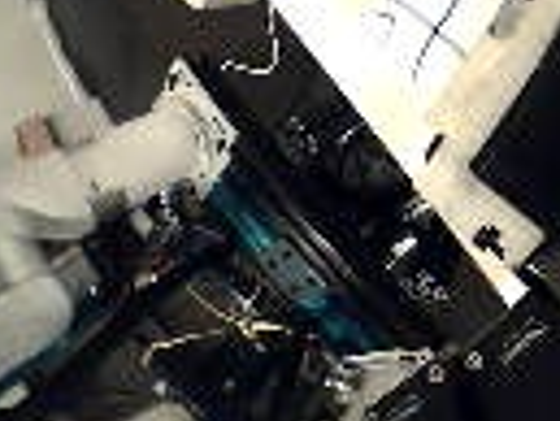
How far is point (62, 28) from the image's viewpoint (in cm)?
267.5

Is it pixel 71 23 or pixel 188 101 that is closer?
pixel 188 101

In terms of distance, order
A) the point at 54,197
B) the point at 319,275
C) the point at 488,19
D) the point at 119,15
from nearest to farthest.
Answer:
the point at 488,19 < the point at 54,197 < the point at 319,275 < the point at 119,15

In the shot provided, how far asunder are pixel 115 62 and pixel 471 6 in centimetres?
258.6

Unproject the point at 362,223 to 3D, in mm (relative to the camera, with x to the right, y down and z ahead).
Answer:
(197, 36, 795)

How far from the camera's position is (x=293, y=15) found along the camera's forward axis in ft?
1.069

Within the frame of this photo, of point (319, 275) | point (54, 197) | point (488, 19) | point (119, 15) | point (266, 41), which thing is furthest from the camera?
point (119, 15)

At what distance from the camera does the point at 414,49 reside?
0.214 m

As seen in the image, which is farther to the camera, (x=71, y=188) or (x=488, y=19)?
(x=71, y=188)

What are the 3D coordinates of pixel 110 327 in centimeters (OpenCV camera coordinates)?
(-17.9, 12.7, 33.4)

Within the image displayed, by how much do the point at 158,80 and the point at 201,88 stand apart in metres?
1.721

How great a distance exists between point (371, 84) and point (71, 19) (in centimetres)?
331.3

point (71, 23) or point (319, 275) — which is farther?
point (71, 23)

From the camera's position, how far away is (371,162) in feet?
2.359

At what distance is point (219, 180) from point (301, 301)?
221 mm

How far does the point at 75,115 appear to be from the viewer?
256.7 cm

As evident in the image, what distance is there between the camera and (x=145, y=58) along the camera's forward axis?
73.42 inches

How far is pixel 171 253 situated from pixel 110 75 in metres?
2.299

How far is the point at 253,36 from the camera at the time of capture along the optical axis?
3.935 ft

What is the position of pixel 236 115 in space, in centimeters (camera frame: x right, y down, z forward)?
(-5.5, -11.3, 39.1)

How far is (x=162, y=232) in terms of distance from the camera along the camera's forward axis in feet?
1.921

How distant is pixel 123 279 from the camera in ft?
1.865

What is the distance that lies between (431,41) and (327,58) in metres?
0.148
